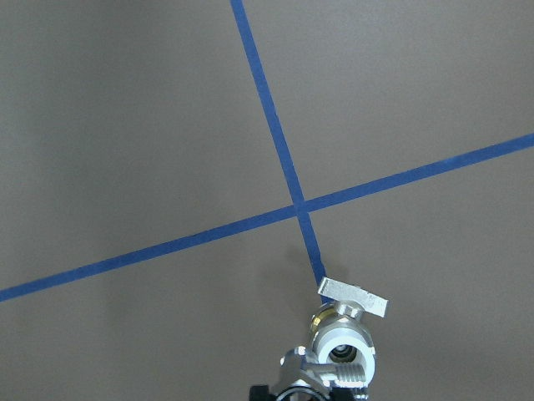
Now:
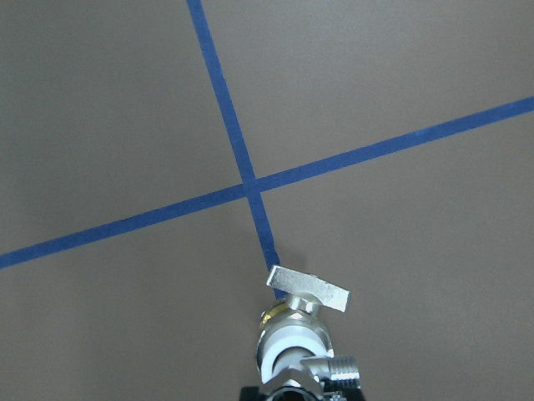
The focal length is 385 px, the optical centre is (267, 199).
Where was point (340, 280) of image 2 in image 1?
[378, 288]
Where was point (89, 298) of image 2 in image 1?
[163, 302]
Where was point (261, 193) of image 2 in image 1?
[309, 213]
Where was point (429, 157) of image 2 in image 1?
[456, 182]
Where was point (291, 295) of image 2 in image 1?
[338, 302]
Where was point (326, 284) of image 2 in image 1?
[368, 294]
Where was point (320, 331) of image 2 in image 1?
[364, 332]
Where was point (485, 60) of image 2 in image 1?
[506, 97]
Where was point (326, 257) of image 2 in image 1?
[366, 269]
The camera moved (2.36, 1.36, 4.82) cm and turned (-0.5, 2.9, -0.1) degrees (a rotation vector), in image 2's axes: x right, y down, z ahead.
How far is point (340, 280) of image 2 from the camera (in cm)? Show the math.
In image 1: (378, 288)
Lens distortion: small
Corrected for the turn = (378, 288) rotated by (0.5, -2.9, 0.1) degrees = (357, 283)
Parallax in x = 357 − 340 = 17 px
Pixels from centre = 357 − 267 = 90 px
Depth = (focal length × move right − pixels from centre × move ahead) / parallax = (385 × 2.36 − 90 × 4.82) / 17 = (908.6 − 433.8) / 17 = 474.8 / 17 = 27.9 cm
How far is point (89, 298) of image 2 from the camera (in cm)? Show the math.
In image 1: (163, 302)
Lens distortion: small
Corrected for the turn = (163, 302) rotated by (0.5, -2.9, 0.1) degrees = (142, 300)
Parallax in x = 142 − 89 = 53 px
Pixels from centre = 142 − 267 = -125 px
Depth = (focal length × move right − pixels from centre × move ahead) / parallax = (385 × 2.36 − (-125) × 4.82) / 53 = (908.6 − (-602.5)) / 53 = 1511.1 / 53 = 28.5 cm
